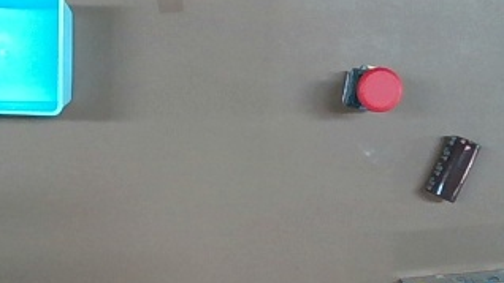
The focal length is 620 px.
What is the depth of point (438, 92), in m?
0.60
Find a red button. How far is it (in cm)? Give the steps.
Position in the image: (381, 86)
Edge pixels: (357, 89), (401, 89)
Size in the image = 401 − 357 = 44 px
Real size ≈ 3.8 cm
Distance from the camera = focal length × real size ÷ size in the image = 620 × 3.8 ÷ 44 = 53.5 cm
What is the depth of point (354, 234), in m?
0.61
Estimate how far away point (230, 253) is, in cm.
61.3
